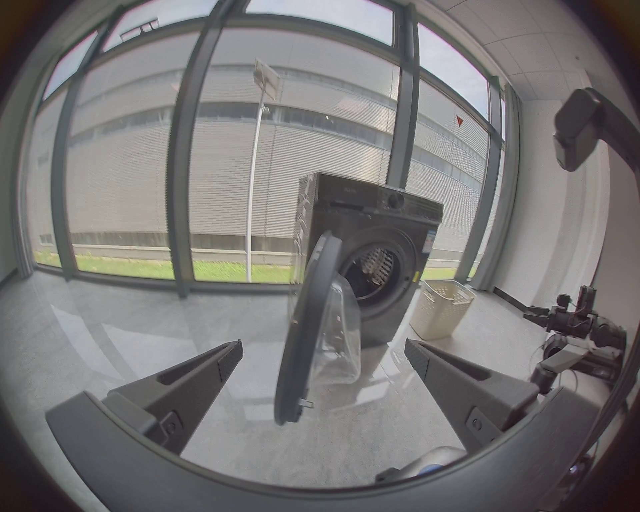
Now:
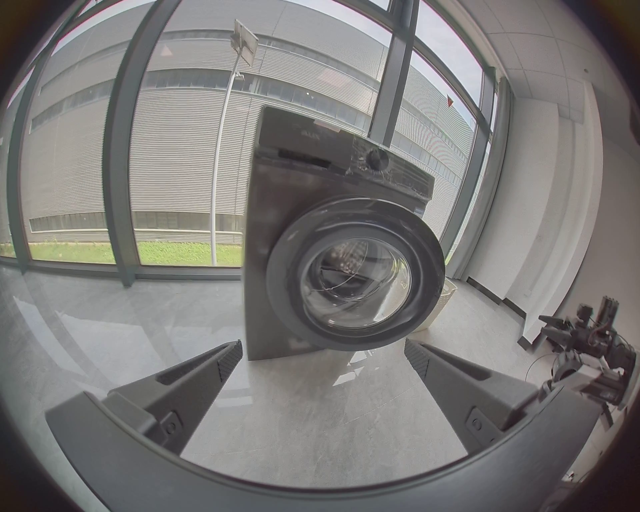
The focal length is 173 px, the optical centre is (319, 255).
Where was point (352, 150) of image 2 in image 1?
[378, 196]
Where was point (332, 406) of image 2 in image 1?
[365, 397]
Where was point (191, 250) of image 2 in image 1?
[241, 269]
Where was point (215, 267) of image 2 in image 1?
[262, 283]
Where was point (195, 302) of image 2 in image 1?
[247, 312]
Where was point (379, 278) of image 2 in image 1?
[402, 289]
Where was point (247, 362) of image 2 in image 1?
hidden
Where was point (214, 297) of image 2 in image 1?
[262, 308]
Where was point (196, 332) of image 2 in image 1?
[250, 336]
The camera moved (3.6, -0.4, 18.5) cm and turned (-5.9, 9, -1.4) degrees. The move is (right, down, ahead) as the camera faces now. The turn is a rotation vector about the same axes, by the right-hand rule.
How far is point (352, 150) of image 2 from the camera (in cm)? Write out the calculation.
Same point in image 1: (378, 196)
Lens distortion: too large to triangulate
Estimated depth ≈ 36.7 cm
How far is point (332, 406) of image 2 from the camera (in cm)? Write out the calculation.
Same point in image 1: (365, 397)
Lens distortion: too large to triangulate
Estimated depth ≈ 52.5 cm
